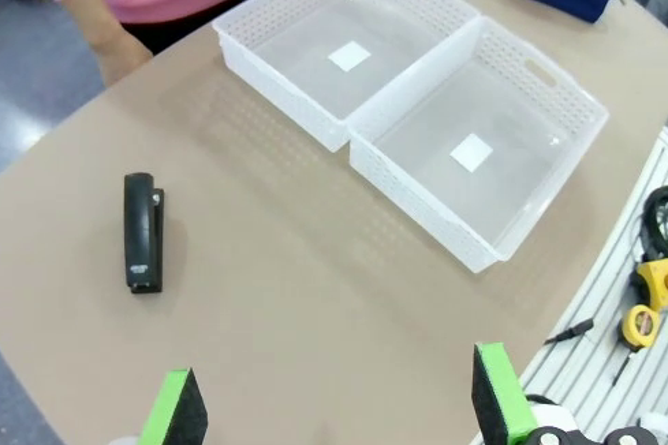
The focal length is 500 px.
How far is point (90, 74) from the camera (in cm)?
176.5
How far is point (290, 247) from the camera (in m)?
0.52
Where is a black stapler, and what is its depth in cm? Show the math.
Pixel: (142, 201)
Opposite edges: (144, 174), (144, 292)
Apparent span = 292 - 174 = 118 px
Actual span: about 11.9 cm
Distance = focal length * actual span / apparent span = 500 * 11.9 / 118 = 50.4 cm
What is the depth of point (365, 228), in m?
0.54
